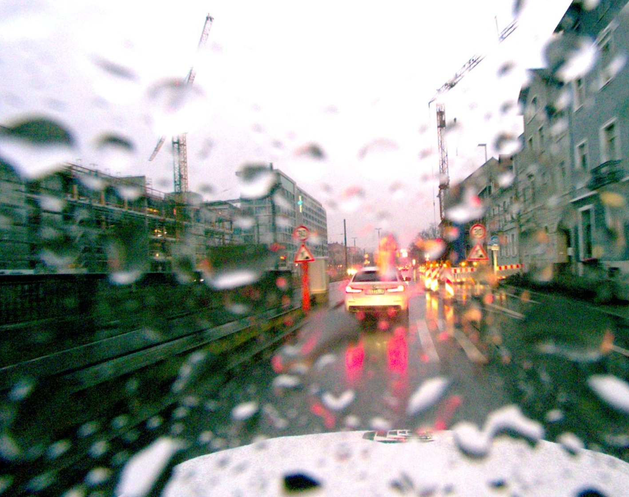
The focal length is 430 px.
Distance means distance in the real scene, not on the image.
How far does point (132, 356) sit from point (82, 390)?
2.82 feet

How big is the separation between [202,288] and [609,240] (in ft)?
67.4

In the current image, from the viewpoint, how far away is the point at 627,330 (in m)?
8.26

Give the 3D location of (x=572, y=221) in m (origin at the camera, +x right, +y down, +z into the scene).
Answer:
(15.65, -1.65, 23.85)

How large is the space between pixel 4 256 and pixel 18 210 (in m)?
5.81

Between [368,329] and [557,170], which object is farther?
[557,170]

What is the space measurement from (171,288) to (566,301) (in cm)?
1334

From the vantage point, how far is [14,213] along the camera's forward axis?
190 feet

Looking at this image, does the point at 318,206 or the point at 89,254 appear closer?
the point at 318,206

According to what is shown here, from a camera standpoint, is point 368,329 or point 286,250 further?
point 286,250

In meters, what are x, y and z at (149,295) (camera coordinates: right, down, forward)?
(-1.93, 0.58, 5.67)

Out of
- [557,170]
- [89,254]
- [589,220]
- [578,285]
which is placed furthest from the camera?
[89,254]

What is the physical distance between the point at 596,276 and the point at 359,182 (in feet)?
45.4

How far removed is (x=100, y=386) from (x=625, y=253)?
21.2 meters

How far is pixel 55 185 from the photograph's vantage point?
64.2 meters

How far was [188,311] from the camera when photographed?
6.56 meters

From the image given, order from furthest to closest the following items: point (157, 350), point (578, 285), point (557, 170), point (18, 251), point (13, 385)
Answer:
point (18, 251), point (557, 170), point (578, 285), point (157, 350), point (13, 385)

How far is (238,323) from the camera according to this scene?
8073 millimetres

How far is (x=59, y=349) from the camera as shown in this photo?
4.35 meters

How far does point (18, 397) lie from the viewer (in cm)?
400

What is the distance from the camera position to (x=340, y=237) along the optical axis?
16155mm

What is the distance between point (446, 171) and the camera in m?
15.7

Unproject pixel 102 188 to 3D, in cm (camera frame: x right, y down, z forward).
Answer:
(-3111, -879, 7302)
